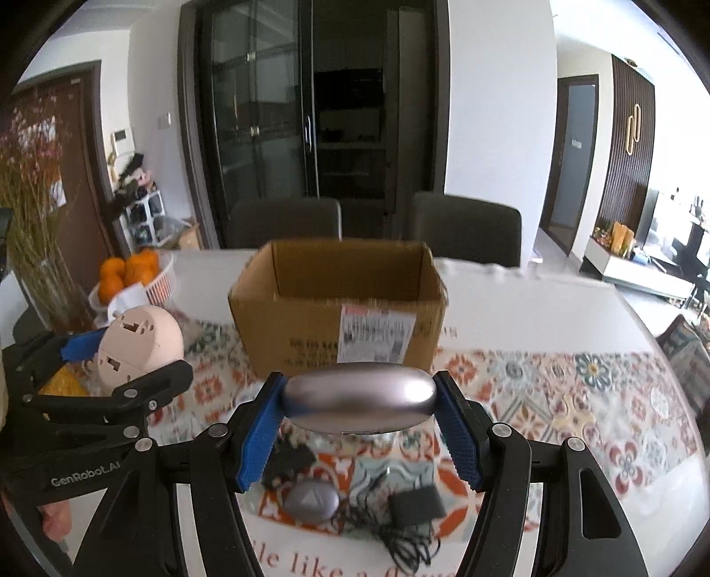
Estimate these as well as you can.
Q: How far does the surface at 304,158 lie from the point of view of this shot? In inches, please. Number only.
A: 54.2
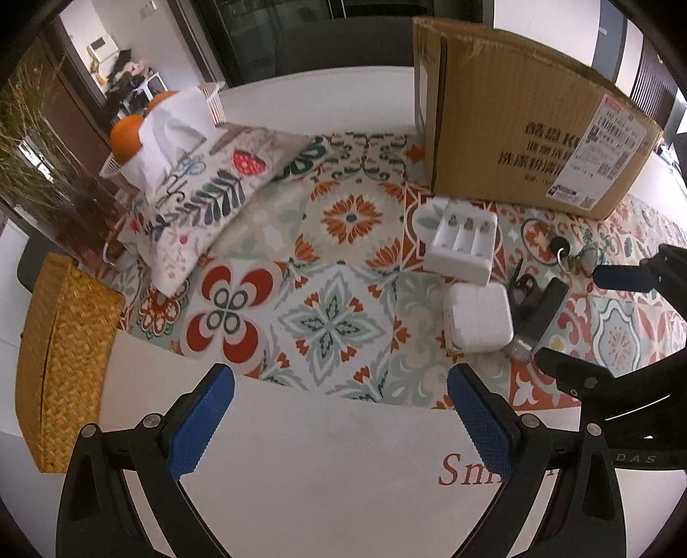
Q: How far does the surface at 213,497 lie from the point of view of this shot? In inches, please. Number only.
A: 5.9
